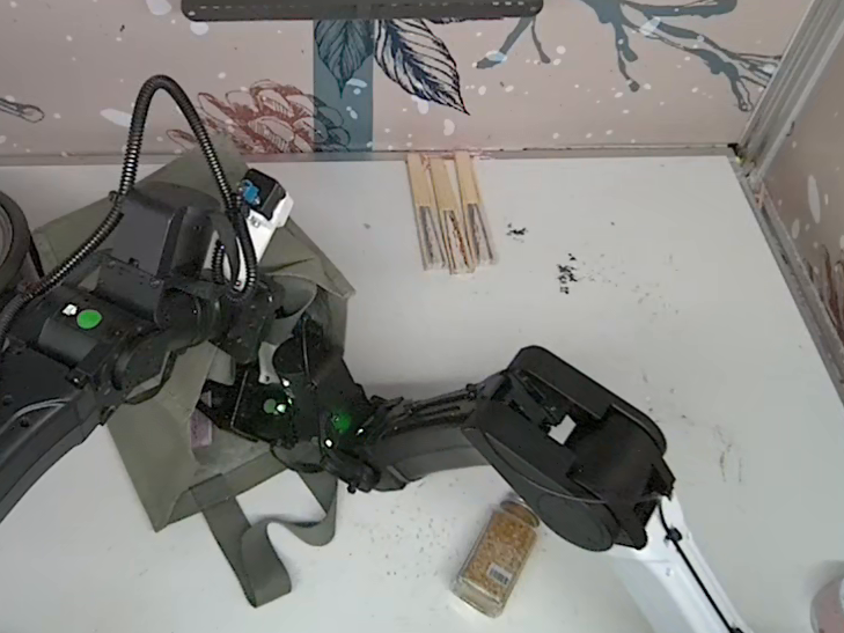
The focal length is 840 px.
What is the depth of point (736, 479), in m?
0.920
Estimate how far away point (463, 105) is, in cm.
122.4
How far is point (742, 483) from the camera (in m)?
0.919
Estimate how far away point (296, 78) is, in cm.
118.2
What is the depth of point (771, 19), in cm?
110.0
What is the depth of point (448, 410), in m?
0.679
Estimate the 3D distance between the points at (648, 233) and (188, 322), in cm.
75.9
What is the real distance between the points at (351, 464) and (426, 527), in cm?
15.7
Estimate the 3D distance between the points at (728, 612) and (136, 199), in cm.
53.6
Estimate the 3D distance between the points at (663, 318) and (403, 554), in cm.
45.3
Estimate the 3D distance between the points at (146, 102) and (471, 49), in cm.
67.2
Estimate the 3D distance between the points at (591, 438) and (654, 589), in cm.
11.4
